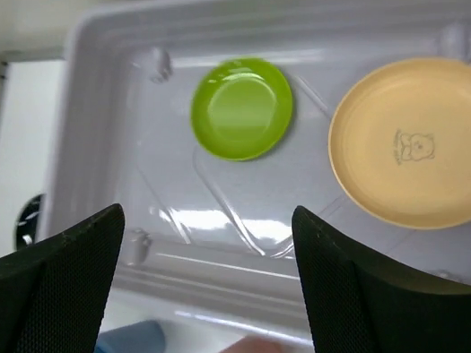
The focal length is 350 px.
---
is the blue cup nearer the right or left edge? Left.
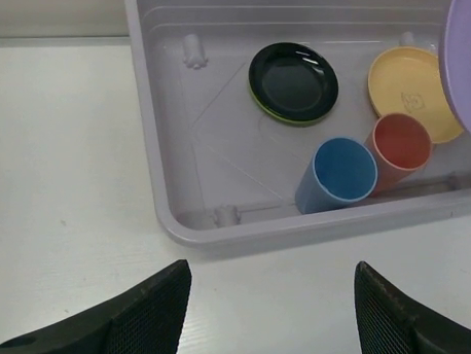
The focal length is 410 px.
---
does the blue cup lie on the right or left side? Right.
